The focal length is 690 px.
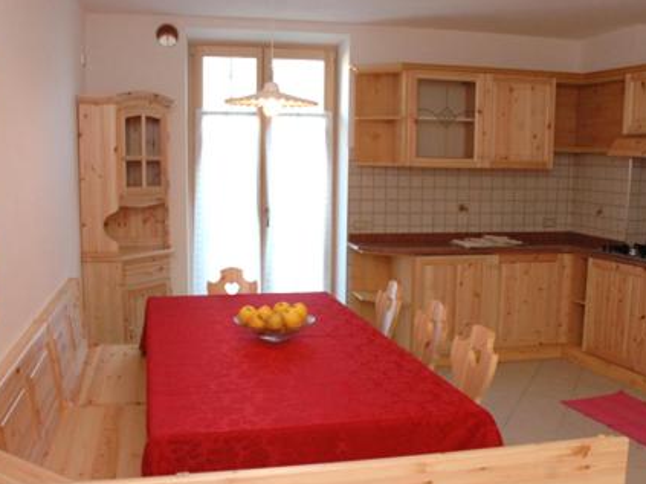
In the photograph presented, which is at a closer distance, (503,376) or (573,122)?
(503,376)

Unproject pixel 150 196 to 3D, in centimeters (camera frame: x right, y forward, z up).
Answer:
(-119, 477, 32)

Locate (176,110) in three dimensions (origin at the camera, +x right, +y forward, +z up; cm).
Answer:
(-110, 519, 98)

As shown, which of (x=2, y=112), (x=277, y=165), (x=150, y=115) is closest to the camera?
(x=2, y=112)

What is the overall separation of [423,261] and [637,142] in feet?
5.60

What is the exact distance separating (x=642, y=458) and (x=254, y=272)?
10.6 feet

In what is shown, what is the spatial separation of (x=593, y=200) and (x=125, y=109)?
12.3 feet

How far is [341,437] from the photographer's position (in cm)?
196

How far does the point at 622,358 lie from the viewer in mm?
4746

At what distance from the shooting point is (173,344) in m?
2.72

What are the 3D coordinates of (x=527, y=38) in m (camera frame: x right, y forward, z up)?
(1.68, 5.73, 1.66)

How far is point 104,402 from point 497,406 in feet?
7.98

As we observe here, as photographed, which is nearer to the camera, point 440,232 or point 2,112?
point 2,112

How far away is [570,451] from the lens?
1.65 m

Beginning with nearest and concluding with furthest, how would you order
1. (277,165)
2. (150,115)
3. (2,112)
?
(2,112)
(150,115)
(277,165)

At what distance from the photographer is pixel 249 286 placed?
4.20 metres

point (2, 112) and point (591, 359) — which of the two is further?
point (591, 359)

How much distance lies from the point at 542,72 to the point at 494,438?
3963 millimetres

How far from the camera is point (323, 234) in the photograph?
227 inches

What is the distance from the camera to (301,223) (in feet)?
18.8

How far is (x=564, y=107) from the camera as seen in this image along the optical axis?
5.81m

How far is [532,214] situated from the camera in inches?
232

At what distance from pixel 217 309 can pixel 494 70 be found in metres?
3.07
